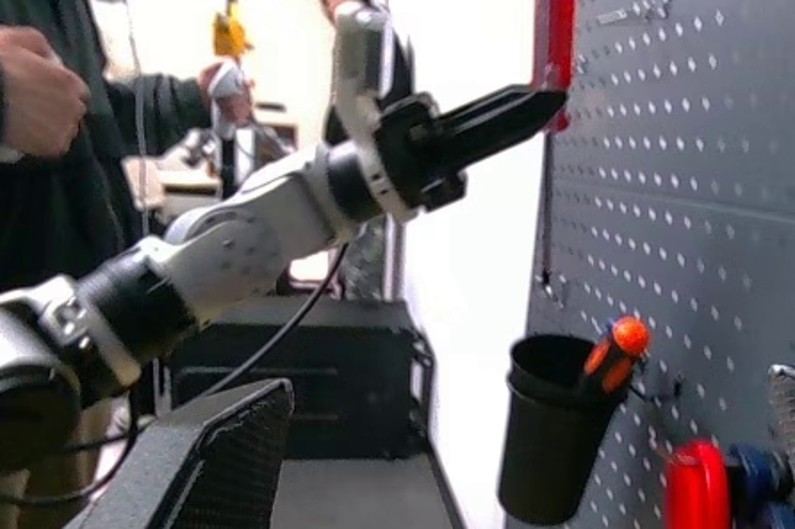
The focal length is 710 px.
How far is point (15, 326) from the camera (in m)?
0.35
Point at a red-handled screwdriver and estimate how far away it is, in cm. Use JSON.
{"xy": [622, 346], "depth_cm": 40.1}
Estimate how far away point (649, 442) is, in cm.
49.6
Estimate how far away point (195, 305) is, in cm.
39.4
